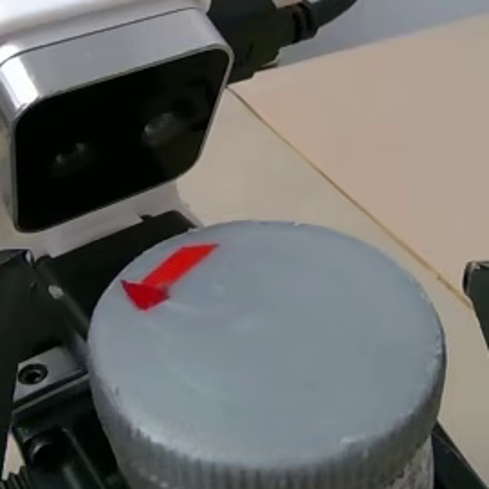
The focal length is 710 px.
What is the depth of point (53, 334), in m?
0.152
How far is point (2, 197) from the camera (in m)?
0.141
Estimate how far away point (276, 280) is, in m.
0.097
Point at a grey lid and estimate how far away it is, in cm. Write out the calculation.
Position in the image: (275, 390)
Edges: (89, 368), (442, 368)
Apparent span = 442 - 89 = 353 px
Actual span ~ 4.3 cm
Distance = focal length * actual span / apparent span = 710 * 4.3 / 353 = 8.6 cm
